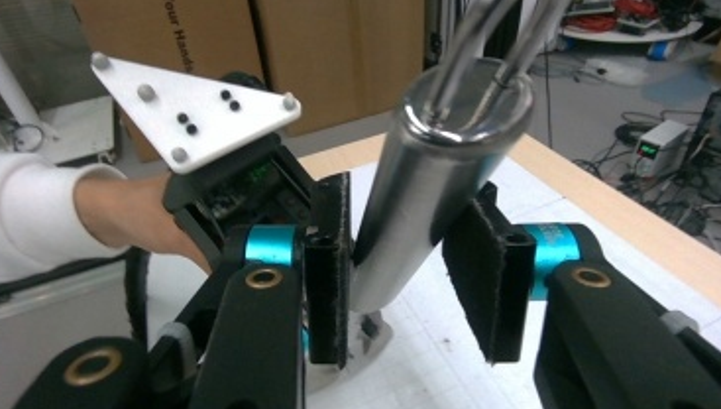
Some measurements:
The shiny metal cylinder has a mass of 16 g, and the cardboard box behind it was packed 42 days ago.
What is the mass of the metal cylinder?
16 g

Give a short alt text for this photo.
Shiny metal cylinder between black gripper jaws

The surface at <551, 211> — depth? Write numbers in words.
fifty-three centimetres

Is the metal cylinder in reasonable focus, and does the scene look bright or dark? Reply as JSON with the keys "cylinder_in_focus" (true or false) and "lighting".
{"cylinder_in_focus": true, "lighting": "bright"}

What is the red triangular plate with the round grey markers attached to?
The plate is white, not red; it's on a black device by the person's wrist.

